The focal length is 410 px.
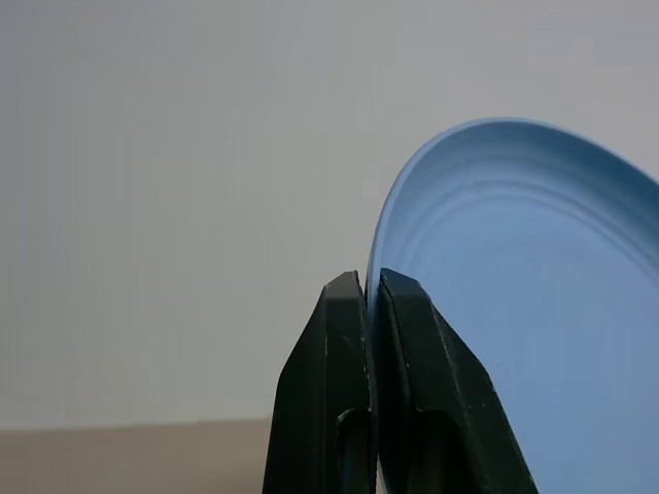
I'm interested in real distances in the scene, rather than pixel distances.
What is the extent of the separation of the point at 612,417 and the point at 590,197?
0.303 feet

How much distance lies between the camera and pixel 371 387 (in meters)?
0.064

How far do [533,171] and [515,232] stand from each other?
3.0 cm

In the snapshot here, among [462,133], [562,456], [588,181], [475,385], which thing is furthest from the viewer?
[588,181]

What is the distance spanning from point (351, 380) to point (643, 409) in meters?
0.129

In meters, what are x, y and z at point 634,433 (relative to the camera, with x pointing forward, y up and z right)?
(0.128, -0.060, 0.099)

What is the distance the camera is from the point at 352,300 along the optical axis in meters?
0.080

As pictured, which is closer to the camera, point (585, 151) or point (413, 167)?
point (413, 167)

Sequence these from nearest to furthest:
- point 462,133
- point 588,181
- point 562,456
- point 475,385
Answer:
point 475,385, point 562,456, point 462,133, point 588,181

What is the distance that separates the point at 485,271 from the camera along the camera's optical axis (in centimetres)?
14.1

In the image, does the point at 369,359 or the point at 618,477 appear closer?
the point at 369,359

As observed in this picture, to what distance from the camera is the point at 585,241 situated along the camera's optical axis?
170 millimetres

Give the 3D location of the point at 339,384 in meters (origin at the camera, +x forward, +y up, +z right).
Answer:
(0.063, -0.021, 0.002)

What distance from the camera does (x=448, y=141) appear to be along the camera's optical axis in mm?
137

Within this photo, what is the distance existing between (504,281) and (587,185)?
0.070 meters

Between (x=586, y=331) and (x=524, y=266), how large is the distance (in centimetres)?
3.2

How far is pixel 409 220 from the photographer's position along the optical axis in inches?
5.07

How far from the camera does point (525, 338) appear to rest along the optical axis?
13.3 centimetres

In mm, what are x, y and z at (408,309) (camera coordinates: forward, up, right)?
(76, -11, 15)

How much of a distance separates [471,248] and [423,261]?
0.024m

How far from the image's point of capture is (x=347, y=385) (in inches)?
2.48

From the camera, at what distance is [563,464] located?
0.380 ft
